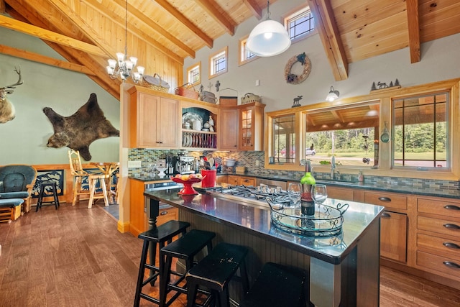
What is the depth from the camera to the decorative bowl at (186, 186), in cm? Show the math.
Opposite edges: (171, 179), (201, 180)
True size across the view: about 26.7 cm
Size in the image = sqrt((201 - 171)^2 + (180 - 179)^2) = 30 px
Focal length: about 210 px
Depth = focal length * true size / size in the image = 210 * 26.7 / 30 = 186.9 cm
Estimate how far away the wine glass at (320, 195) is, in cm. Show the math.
Opposite edges: (319, 184), (319, 204)
True size across the view: about 12.7 cm
Size in the image = 204 - 184 = 20 px
Depth = focal length * true size / size in the image = 210 * 12.7 / 20 = 133.3 cm
